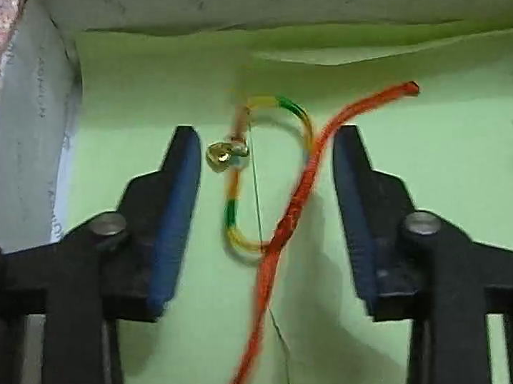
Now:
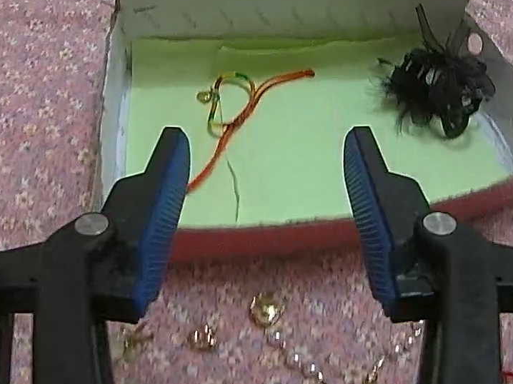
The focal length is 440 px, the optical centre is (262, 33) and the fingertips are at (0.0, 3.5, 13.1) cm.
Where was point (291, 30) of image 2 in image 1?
[393, 9]
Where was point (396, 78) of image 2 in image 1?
out of view
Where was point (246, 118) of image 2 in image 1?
[304, 202]
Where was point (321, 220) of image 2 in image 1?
out of view
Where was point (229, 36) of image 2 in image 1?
[272, 22]
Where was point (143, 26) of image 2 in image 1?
[91, 10]
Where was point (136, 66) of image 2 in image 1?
[88, 83]
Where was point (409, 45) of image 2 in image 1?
out of view
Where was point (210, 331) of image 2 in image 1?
out of view
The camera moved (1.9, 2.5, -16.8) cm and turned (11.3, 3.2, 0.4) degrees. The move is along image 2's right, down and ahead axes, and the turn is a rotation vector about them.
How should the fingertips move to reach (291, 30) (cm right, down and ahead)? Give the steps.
Same point in image 1: (393, 9)
Lens distortion: small
Corrected for the turn = (393, 9) rotated by (-11.3, -3.2, -0.4) degrees = (368, 95)
Parallax in x = 368 − 291 = 77 px
Pixels from centre = 368 − 262 = 106 px
Depth = (focal length × move right − pixels from centre × move ahead) / parallax = (440 × 1.9 − 106 × (-16.8)) / 77 = (836 − (-1780.8)) / 77 = 2616.8 / 77 = 34.0 cm
Right of the camera = (x − centre x) × depth / focal length = (291 − 262) × 34.0 / 440 = 2.2 cm
Down from the camera = (y − centre y) × depth / focal length = (30 − 33) × 34.0 / 440 = -0.2 cm
Offset = (right, down, depth) − fingertips = (2.2, -0.2, 34.0) − (0.0, 3.5, 13.1) = (2.2, -3.7, 20.9) cm
If I closed now, would that point be between the fingertips? no
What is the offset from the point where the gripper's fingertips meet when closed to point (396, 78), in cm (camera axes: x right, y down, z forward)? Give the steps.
Same point in image 1: out of view, so can't triangulate
Estimated depth ≈ 30.8 cm
Right of the camera ≈ 9.8 cm
Down from the camera ≈ 3.2 cm
Offset = (right, down, depth) − fingertips = (9.8, 3.2, 30.8) − (0.0, 3.5, 13.1) = (9.8, -0.3, 17.7) cm
If I closed now, would that point be between the fingertips? no
